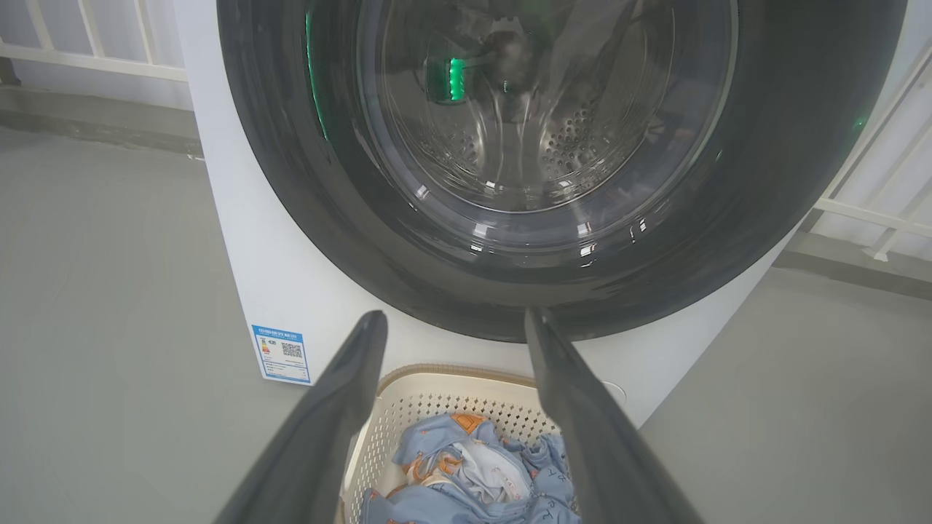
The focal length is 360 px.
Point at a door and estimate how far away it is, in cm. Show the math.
Pixel: (764, 181)
Endpoints: (263, 171), (835, 171)
Size in the image = 835 - 263 = 572 px
True size: about 44.3 cm
Depth = focal length * true size / size in the image = 360 * 44.3 / 572 = 27.9 cm
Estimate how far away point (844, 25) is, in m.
0.206
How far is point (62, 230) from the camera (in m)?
0.727
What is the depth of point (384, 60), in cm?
29.0
